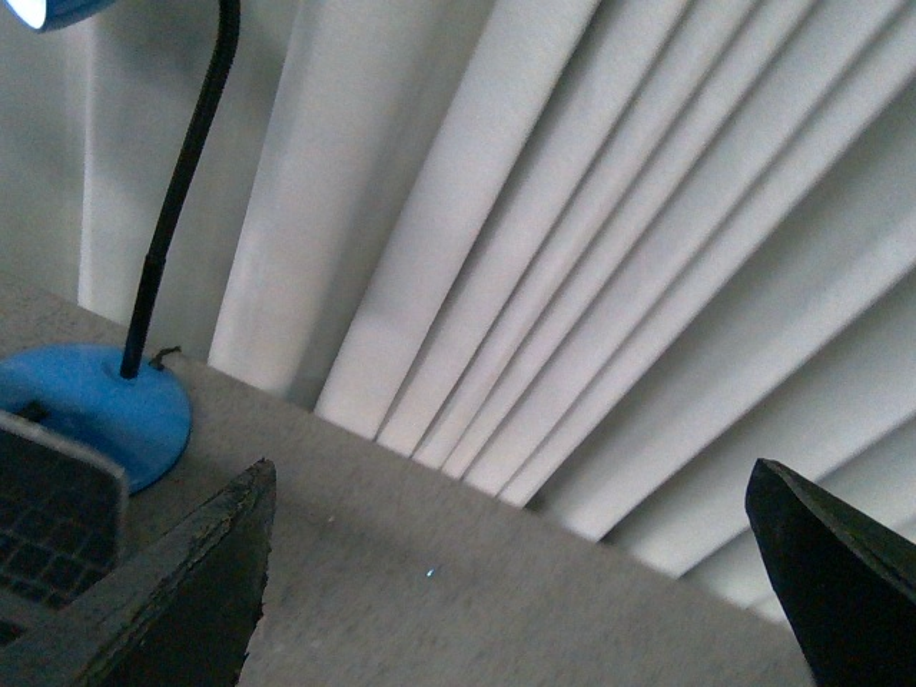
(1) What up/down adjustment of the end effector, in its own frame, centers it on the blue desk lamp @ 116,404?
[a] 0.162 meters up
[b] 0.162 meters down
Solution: [b]
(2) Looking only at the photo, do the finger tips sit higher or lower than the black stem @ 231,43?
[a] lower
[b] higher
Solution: [a]
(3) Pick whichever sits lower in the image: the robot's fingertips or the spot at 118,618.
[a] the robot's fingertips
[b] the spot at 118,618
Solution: [b]
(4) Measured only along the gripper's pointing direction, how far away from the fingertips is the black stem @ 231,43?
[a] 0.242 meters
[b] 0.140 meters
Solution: [a]
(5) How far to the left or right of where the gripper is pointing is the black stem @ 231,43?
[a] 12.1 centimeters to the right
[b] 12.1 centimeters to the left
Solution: [b]
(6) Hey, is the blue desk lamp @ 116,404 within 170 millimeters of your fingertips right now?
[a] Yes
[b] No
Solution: [b]
